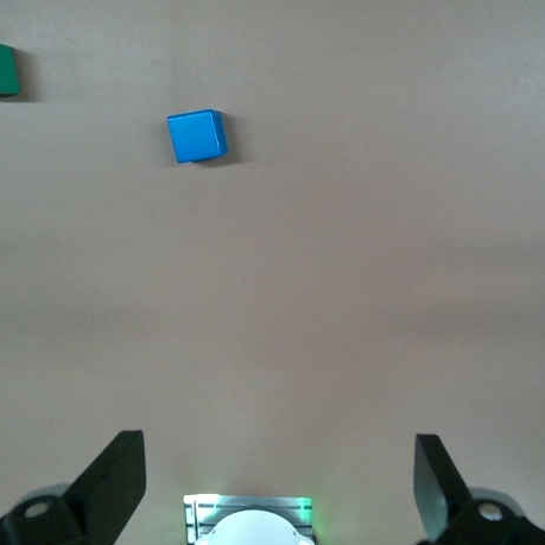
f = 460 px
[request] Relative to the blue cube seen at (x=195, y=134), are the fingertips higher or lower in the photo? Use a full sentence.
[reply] The fingertips are lower in the photo.
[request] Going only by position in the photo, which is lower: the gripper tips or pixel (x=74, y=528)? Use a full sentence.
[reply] Pixel (x=74, y=528) is lower in the photo.
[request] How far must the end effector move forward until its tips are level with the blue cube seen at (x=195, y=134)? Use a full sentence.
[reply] Measured along the approach axis, the fingertips are short of the blue cube seen at (x=195, y=134) by 13.8 in.
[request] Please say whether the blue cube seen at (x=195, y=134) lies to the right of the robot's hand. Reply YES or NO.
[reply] NO.
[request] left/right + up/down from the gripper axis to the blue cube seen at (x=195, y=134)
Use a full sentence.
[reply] The sideways and vertical offset from the gripper's axis to the blue cube seen at (x=195, y=134) is 4.5 in left and 6.8 in up.
